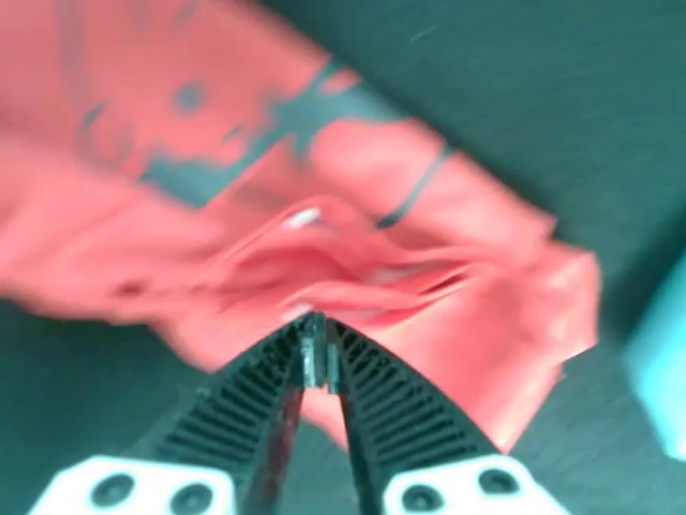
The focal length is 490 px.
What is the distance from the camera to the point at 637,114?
0.191m

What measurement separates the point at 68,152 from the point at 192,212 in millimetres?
56

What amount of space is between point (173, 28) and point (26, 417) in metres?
0.180

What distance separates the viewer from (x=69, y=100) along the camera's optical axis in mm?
198

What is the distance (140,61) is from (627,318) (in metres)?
0.230

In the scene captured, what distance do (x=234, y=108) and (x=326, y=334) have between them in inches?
4.43

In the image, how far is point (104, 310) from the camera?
20.6 cm

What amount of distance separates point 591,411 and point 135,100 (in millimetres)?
239

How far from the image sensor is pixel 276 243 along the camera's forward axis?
0.622 feet

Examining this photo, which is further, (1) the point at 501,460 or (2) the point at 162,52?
(2) the point at 162,52

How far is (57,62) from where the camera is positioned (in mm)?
195

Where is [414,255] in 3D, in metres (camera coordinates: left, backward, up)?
(-0.031, -0.197, -0.002)

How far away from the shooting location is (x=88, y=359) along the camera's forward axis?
21.3cm

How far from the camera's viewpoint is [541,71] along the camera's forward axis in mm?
186

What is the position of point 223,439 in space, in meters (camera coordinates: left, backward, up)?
(0.020, -0.087, -0.034)

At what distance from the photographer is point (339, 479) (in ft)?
0.749

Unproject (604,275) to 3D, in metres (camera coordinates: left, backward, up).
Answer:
(-0.113, -0.207, -0.011)

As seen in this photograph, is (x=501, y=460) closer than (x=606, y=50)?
Yes

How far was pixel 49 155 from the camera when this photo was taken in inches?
7.84

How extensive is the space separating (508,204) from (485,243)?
0.059ft
